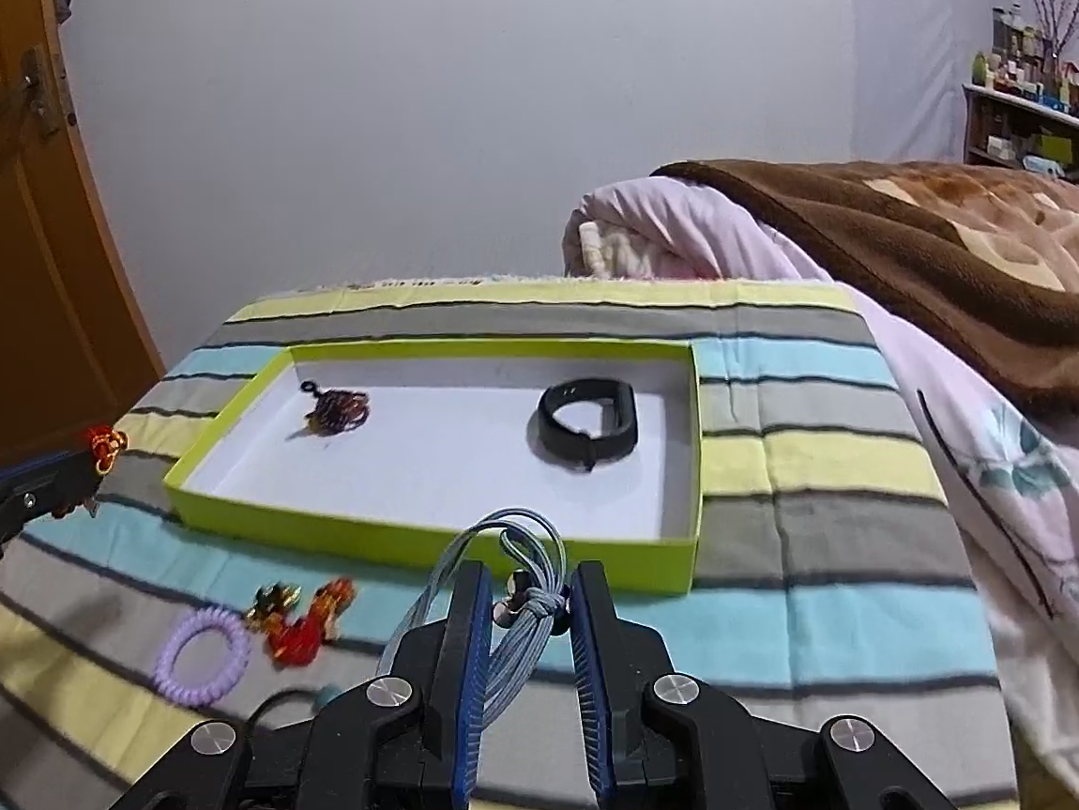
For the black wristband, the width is 0.051 metres.
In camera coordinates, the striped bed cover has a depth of 0.212 metres.
